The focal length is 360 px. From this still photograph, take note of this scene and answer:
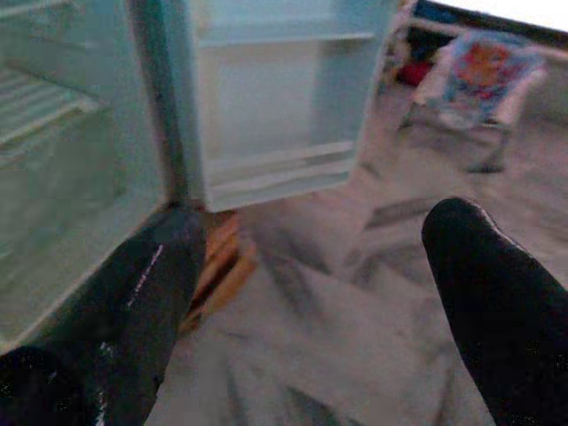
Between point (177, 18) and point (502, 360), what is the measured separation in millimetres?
568

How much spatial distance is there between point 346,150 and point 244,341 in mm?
502

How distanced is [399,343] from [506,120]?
3.228 feet

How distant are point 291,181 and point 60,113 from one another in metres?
0.435

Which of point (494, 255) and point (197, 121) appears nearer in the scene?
point (494, 255)

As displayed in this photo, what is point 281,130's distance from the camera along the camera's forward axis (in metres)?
0.725

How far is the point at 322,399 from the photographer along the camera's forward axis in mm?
785

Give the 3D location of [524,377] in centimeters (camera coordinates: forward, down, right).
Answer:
(6.3, 2.9, 4.2)

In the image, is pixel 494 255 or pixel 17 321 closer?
pixel 494 255

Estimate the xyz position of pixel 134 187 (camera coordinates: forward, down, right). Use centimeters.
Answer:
(70.4, -4.3, -29.2)

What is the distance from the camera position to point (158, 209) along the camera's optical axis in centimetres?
71.3

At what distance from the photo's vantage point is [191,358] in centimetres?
81.5

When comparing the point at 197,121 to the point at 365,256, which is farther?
the point at 365,256

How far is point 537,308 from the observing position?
2.48 inches

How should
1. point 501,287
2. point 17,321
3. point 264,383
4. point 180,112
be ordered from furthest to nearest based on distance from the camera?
point 264,383 → point 180,112 → point 17,321 → point 501,287

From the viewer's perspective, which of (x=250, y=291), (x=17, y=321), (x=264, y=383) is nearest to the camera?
(x=17, y=321)

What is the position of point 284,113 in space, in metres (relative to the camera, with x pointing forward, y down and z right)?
(0.702, -0.189, 0.003)

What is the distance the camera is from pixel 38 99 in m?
0.590

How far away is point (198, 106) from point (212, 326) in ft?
1.756

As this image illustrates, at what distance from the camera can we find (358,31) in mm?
604

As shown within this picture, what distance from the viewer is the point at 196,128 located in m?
0.608

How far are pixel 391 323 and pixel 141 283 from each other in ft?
3.111

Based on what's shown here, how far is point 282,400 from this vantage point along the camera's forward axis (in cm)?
77.6
